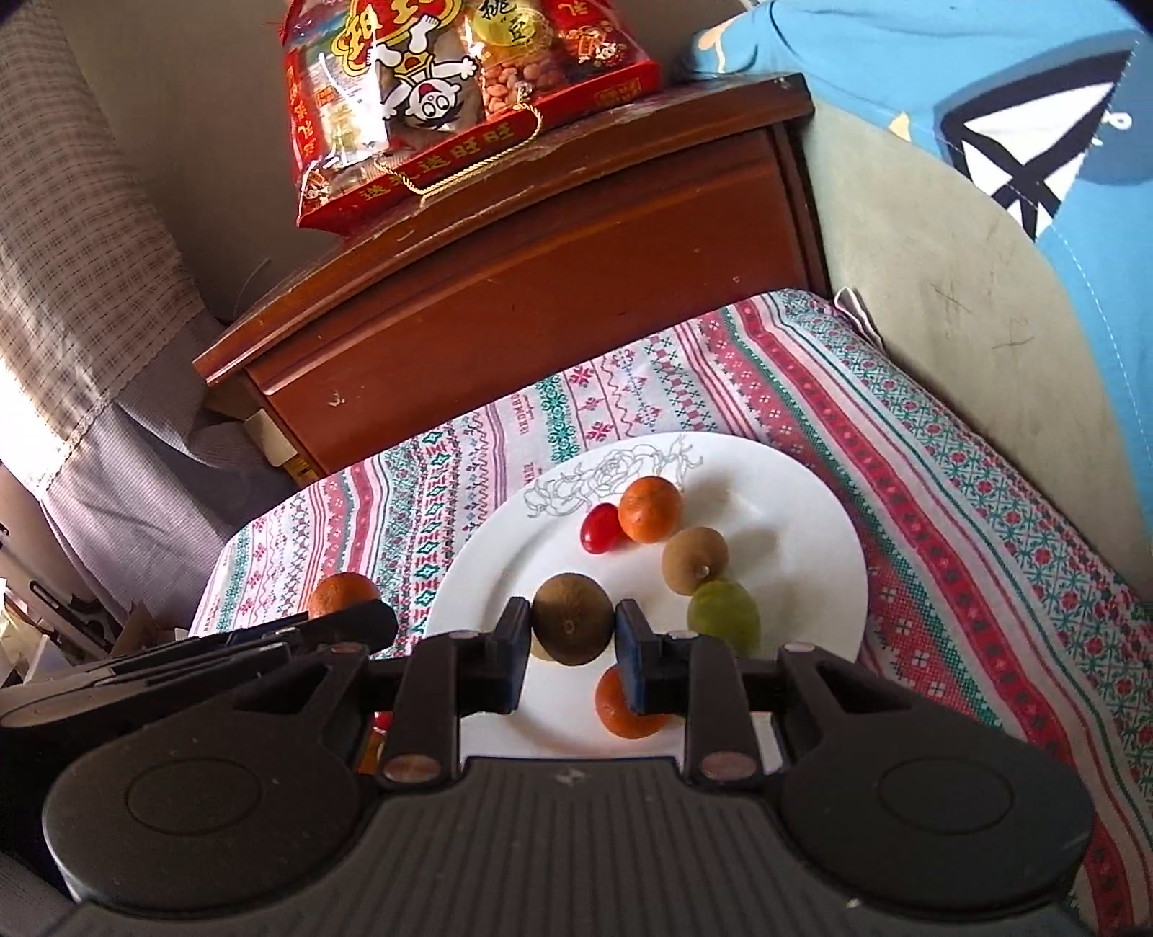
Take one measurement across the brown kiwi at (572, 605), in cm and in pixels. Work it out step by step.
Real span ~ 2.5 cm
Edges: (572, 573), (572, 666)
Span in the image = 666 - 573 = 93 px
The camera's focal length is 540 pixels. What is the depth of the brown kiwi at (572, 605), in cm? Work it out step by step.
Distance = focal length * real span / span in the image = 540 * 2.5 / 93 = 14.5 cm
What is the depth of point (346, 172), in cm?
45.5
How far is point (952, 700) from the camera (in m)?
0.141
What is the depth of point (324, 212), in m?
0.485
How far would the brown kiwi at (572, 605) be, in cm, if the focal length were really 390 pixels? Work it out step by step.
Distance = focal length * real span / span in the image = 390 * 2.5 / 93 = 10.5 cm
